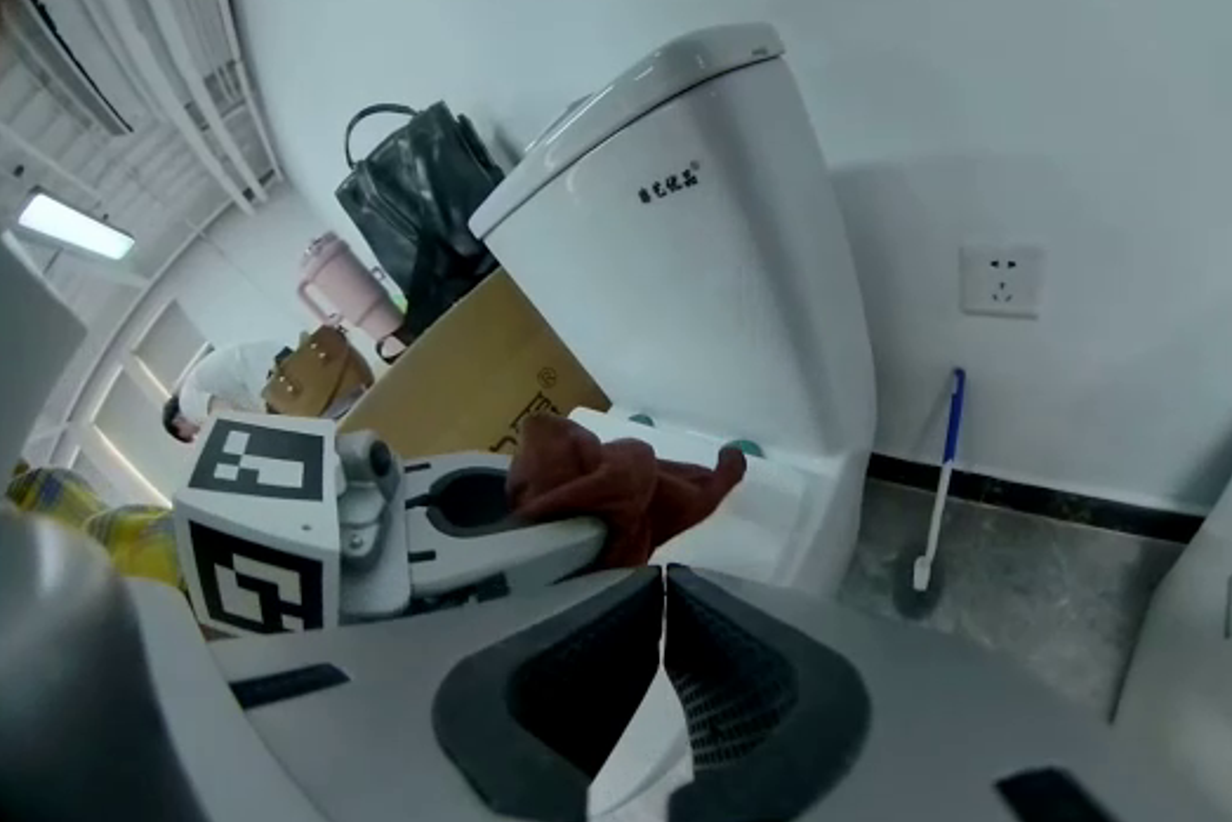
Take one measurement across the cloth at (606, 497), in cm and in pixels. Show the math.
Physical size ~ 10.8 cm
Opposite edges: (507, 479), (706, 516)
Apparent size = sqrt((706 - 507)**2 + (516 - 479)**2) = 202 px
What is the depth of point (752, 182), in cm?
17.1
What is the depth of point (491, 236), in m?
0.352
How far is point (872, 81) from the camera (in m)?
0.221
